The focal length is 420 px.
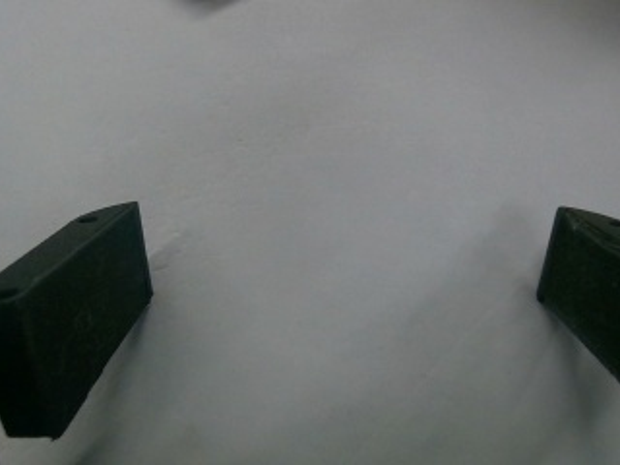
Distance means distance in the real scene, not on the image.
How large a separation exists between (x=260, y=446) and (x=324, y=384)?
0.059ft

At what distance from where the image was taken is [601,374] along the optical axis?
92 millimetres

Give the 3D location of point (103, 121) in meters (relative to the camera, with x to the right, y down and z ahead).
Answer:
(-0.058, -0.031, 0.119)

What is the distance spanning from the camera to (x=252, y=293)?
9.9cm

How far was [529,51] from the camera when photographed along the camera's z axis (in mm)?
133

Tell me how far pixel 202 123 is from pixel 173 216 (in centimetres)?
3.0

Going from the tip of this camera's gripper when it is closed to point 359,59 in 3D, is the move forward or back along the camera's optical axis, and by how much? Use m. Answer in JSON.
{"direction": "forward", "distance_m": 0.019}

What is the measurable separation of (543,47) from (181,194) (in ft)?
0.401

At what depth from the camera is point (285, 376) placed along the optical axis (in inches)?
3.62

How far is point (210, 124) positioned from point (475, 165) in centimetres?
7.5

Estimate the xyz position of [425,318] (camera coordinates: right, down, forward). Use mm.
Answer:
(27, 20, 97)

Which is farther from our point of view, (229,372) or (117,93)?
(117,93)

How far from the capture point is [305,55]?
13.0 centimetres

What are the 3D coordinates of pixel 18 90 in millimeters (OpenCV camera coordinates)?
(-85, -42, 123)

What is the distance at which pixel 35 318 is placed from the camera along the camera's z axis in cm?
5.9

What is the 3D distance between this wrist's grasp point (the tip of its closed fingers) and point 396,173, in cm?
2.1

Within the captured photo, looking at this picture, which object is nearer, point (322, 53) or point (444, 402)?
point (444, 402)

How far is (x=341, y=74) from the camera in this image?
0.128 metres

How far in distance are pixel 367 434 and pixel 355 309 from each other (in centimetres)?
2.7

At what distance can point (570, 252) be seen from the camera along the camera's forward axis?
0.248ft

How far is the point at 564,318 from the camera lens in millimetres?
82

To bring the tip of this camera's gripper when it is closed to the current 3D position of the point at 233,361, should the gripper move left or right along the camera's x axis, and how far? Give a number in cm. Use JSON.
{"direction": "left", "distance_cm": 2.9}

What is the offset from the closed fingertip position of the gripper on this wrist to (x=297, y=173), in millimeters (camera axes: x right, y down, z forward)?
(-15, -18, 2)

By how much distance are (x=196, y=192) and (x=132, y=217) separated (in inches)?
1.16

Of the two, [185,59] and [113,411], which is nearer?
[113,411]
